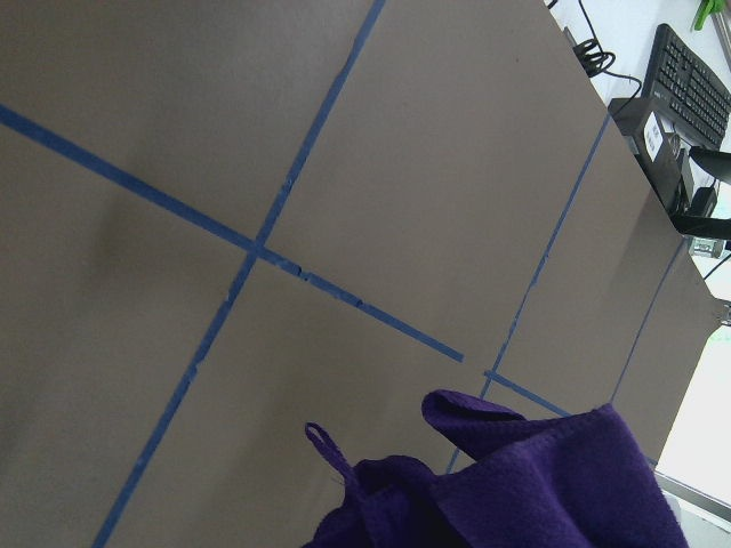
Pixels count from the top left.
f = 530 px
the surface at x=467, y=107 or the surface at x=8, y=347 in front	The surface at x=8, y=347
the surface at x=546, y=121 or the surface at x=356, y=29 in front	The surface at x=356, y=29
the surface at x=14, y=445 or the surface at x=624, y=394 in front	The surface at x=14, y=445
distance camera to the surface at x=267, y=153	41.4 centimetres
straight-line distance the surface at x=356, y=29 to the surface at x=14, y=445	39.8 centimetres
